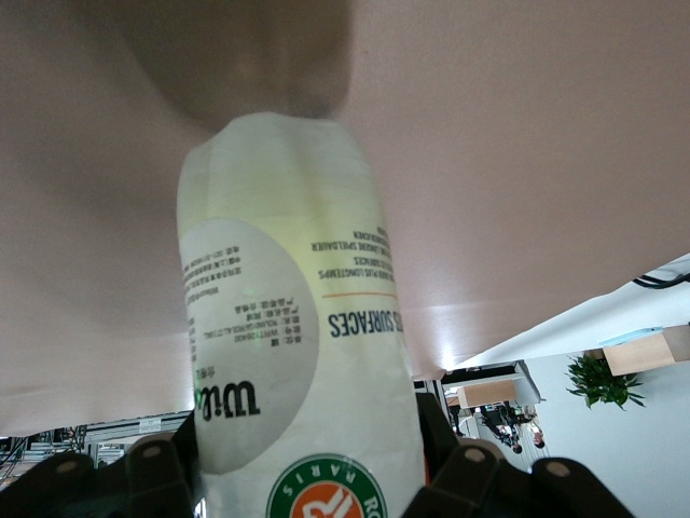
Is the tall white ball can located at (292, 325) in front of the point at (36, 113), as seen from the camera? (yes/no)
yes
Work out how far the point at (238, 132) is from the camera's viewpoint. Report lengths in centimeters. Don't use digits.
thirteen centimetres
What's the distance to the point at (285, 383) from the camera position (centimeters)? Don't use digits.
eleven centimetres
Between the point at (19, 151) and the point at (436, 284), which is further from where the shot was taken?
the point at (436, 284)
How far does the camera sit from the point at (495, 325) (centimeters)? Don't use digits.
sixty-seven centimetres
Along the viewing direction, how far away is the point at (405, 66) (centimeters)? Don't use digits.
sixteen centimetres
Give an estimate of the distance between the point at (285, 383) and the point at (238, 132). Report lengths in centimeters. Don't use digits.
eight centimetres
